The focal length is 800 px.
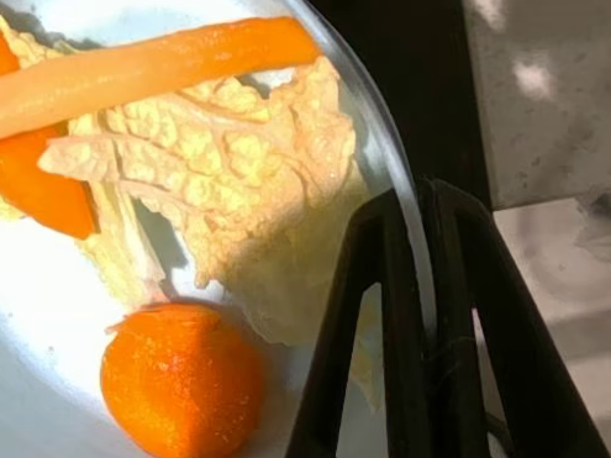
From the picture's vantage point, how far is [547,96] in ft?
0.803

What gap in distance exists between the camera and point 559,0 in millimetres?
242

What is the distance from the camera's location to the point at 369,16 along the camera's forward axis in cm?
24.7

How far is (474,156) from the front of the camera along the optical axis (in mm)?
243

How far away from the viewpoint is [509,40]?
0.245 metres

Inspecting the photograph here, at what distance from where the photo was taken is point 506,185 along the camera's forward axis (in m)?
0.249

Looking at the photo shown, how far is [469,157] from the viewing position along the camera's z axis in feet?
0.798

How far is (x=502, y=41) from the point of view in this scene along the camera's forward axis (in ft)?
0.806
